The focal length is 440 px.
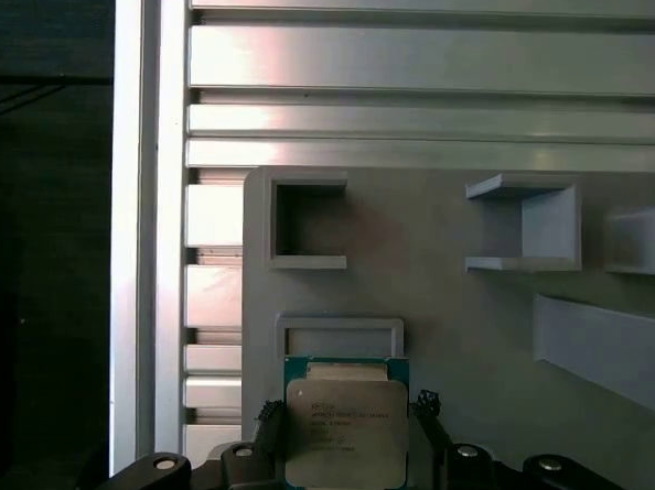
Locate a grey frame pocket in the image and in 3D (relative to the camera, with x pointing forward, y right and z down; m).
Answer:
(341, 334), at (0.198, 0.006, 0.040)

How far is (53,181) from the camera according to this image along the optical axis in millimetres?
1041

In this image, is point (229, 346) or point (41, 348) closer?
point (229, 346)

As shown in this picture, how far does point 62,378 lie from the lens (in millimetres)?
1031

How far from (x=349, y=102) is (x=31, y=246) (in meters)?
1.10

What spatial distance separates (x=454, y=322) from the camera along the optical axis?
212mm

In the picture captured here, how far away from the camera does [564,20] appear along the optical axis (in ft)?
0.73

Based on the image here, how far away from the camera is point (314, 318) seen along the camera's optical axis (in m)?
0.20

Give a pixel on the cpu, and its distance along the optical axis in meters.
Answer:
(345, 433), 0.152 meters

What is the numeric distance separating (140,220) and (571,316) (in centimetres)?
20.3

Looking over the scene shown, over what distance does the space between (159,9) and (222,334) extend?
167 mm

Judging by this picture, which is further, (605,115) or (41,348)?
(41,348)

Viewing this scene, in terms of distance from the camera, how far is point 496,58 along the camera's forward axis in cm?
21.9

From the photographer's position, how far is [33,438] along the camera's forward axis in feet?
3.38

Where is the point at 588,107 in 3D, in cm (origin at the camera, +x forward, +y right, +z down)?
(22.2, 13.2, -7.0)

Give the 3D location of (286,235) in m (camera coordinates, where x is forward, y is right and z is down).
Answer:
(0.202, -0.019, -0.005)

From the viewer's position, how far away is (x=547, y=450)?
0.699ft

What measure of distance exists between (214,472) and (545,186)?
157 mm

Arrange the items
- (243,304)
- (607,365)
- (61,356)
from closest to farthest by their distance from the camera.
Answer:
(607,365) → (243,304) → (61,356)
